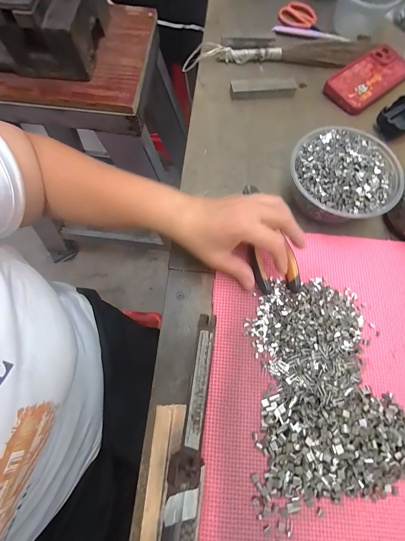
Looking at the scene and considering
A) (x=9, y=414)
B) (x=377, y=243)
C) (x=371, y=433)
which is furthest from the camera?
(x=377, y=243)

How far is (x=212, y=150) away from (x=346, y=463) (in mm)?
409

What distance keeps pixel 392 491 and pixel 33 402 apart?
33.4 cm

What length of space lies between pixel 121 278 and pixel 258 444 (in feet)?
2.944

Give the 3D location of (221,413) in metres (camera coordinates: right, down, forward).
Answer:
(0.020, 0.149, 0.243)

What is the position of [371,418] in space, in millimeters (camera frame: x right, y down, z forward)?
(165, 144, 227)

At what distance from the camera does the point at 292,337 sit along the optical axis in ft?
0.835

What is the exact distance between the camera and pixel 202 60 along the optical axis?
420mm

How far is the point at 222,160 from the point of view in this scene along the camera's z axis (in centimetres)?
35.6

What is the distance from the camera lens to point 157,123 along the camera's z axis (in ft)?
3.196

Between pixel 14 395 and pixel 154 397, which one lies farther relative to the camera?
pixel 154 397

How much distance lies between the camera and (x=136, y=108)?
1.481 feet

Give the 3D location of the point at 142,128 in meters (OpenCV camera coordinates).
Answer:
(-0.126, -0.297, 0.486)

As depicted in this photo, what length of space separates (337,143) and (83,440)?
0.486 m

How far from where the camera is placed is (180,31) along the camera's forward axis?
2.221ft

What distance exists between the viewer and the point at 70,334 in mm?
223

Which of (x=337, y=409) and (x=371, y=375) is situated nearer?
(x=337, y=409)

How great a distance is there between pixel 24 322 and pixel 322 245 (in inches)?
12.96

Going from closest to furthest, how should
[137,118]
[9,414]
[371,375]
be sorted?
1. [9,414]
2. [371,375]
3. [137,118]

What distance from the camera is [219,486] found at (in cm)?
22.4

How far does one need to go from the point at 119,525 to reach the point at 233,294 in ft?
1.066

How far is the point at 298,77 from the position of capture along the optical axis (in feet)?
1.347

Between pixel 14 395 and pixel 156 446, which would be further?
pixel 156 446
